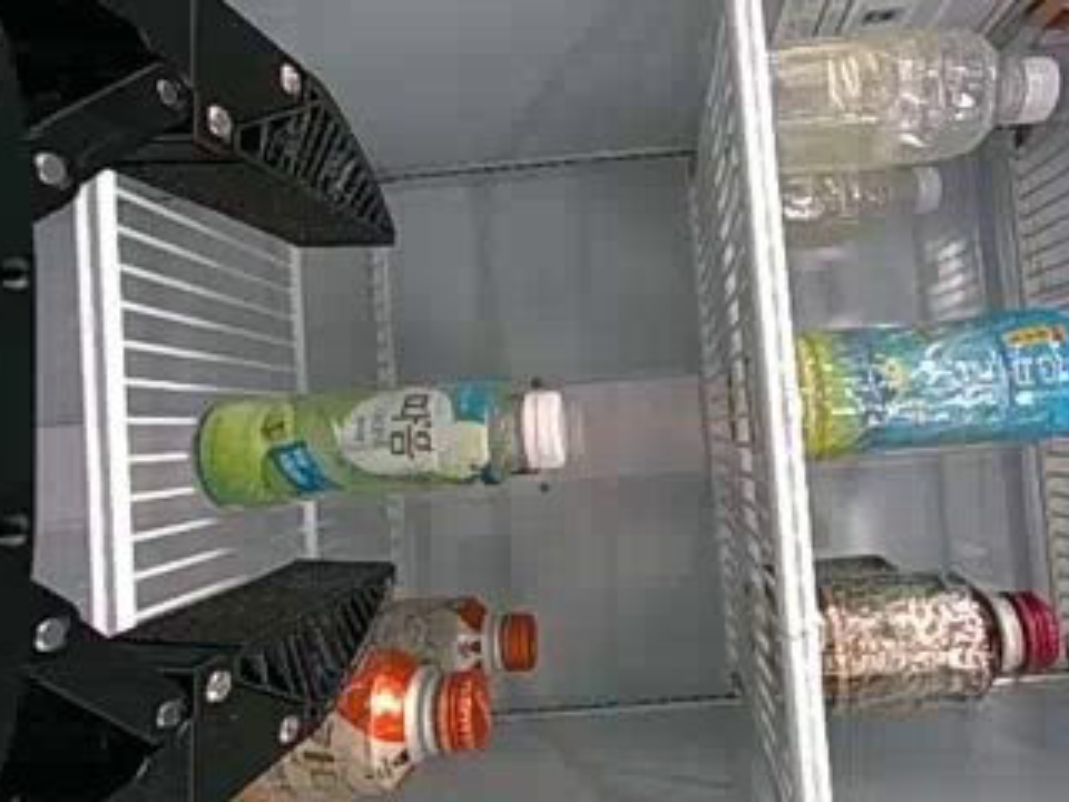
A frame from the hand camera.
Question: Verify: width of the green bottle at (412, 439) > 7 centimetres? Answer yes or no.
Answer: no

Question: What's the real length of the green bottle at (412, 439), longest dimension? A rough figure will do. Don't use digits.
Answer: eighteen centimetres

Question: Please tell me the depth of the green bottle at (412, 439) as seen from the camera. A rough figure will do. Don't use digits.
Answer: thirty-five centimetres

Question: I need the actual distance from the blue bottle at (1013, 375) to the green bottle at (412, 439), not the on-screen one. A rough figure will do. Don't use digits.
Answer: twenty-nine centimetres

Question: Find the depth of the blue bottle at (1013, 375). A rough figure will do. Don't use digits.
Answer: thirty-four centimetres

